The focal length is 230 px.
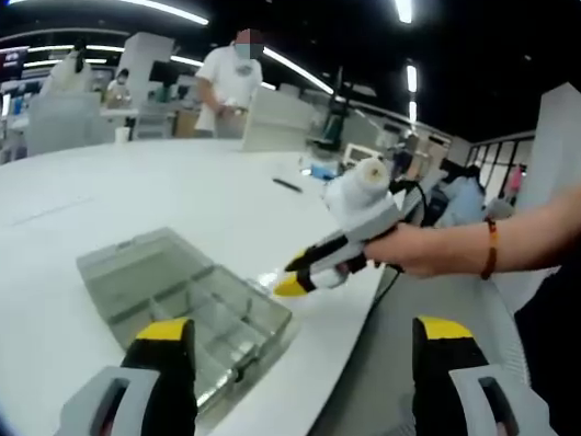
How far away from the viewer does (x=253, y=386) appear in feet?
0.616

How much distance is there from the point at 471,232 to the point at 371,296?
0.223m

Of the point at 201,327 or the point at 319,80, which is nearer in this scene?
the point at 201,327

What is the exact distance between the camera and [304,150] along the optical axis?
173.4cm

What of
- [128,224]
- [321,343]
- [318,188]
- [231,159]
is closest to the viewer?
[321,343]

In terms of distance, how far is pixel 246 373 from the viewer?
19.9 centimetres

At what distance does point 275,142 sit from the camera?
4.551 ft

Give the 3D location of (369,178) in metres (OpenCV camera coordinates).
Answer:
(0.076, -0.038, 0.212)

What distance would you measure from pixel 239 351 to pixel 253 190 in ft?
1.724

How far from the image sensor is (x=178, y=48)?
12.542ft

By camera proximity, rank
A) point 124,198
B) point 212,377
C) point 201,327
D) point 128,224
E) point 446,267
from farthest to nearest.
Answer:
point 124,198 → point 128,224 → point 201,327 → point 446,267 → point 212,377

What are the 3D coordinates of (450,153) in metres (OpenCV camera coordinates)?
(4.183, -1.718, 4.945)

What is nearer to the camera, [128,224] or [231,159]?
[128,224]

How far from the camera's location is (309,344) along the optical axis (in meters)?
0.256

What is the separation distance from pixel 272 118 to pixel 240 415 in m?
1.325

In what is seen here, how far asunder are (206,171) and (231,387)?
0.693 meters

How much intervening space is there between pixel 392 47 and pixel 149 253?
14.059ft

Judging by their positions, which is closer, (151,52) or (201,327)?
(201,327)

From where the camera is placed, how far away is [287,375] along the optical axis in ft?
0.687

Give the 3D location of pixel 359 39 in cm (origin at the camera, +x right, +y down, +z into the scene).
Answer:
(112.5, -305.0, 299.8)

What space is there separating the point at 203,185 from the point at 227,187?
0.071 metres

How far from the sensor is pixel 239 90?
1411 millimetres

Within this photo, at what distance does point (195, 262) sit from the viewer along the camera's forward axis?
0.286m
